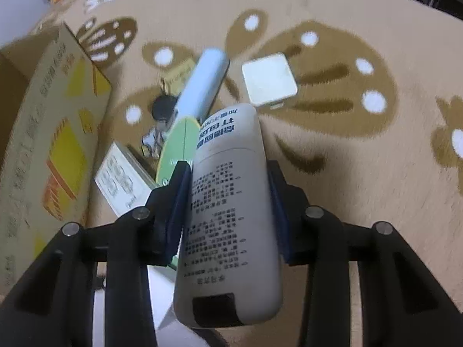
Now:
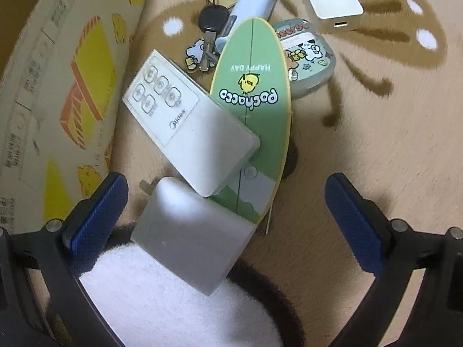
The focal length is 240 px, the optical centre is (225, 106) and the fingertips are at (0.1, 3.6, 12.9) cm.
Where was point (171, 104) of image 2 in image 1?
[126, 189]
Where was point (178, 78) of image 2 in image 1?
[130, 170]
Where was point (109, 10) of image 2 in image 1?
[76, 107]
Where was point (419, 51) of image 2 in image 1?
[363, 117]
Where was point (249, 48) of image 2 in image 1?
[182, 146]
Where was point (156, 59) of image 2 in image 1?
[115, 151]
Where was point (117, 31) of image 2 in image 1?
[84, 125]
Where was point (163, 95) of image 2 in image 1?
[121, 182]
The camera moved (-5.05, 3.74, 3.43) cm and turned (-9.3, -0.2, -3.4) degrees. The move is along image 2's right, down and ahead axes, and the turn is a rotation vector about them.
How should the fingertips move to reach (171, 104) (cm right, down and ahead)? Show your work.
Match in image 1: (126, 189)
Lens distortion: too large to triangulate
Depth by eye ≈ 15.5 cm
Right of the camera = (x - centre x) * depth / focal length = (171 - 225) * 15.5 / 240 = -3.5 cm
Down from the camera = (y - centre y) * depth / focal length = (104 - 106) * 15.5 / 240 = -0.1 cm
Offset = (right, down, depth) - fingertips = (-3.5, -0.1, 15.5) - (0.1, 3.6, 12.9) = (-3.6, -3.7, 2.6) cm
Between the fingers? no
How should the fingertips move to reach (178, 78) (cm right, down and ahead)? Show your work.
Match in image 1: (130, 170)
Lens distortion: too large to triangulate
Depth by eye ≈ 15.7 cm
Right of the camera = (x - centre x) * depth / focal length = (178 - 225) * 15.7 / 240 = -3.1 cm
Down from the camera = (y - centre y) * depth / focal length = (78 - 106) * 15.7 / 240 = -1.8 cm
Offset = (right, down, depth) - fingertips = (-3.1, -1.8, 15.7) - (0.1, 3.6, 12.9) = (-3.2, -5.4, 2.8) cm
Between the fingers? no
